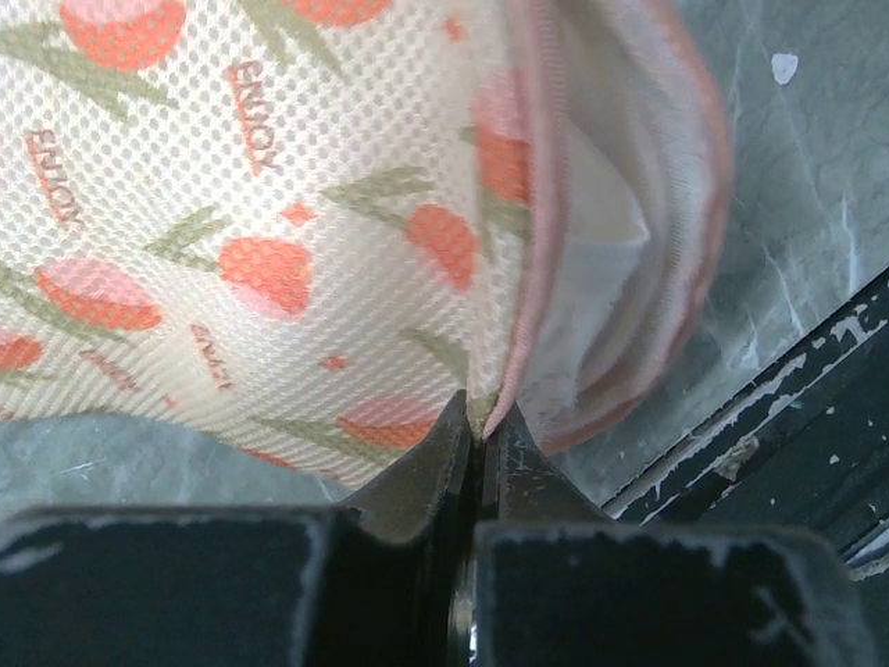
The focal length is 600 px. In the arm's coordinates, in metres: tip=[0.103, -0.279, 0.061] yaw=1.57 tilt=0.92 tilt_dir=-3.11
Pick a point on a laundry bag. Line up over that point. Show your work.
Laundry bag: pixel (304, 211)
Spot straight below the gripper: (500, 394)
Error right in the image ≈ -0.041 m
Error up in the image ≈ 0.044 m
Image right, in the arm's axes = (cos(yaw), sin(yaw)) = (cos(1.57), sin(1.57)) = (0.001, 1.000)
Image up, in the arm's axes = (-sin(yaw), cos(yaw)) = (-1.000, 0.001)
Move = error right · image right + error up · image up = -0.041 · (0.001, 1.000) + 0.044 · (-1.000, 0.001) = (-0.044, -0.041) m
Goal = tip + move = (0.103, -0.279) + (-0.044, -0.041) = (0.059, -0.320) m
Length of the move = √((-0.044)² + (-0.041)²) = 0.060 m
Lined up before moving (within 0.02 m)? 0.060 ≥ 0.02, so no
